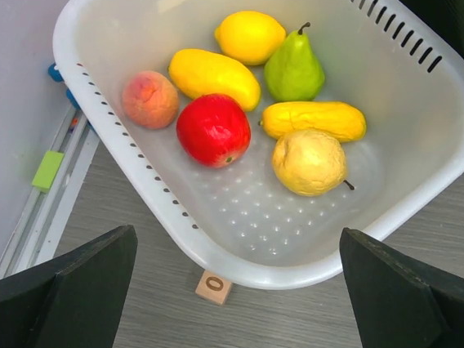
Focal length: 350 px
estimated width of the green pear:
6.4 cm
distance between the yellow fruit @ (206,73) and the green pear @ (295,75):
10.3 cm
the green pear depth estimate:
40.1 cm
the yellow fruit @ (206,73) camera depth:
40.9 cm
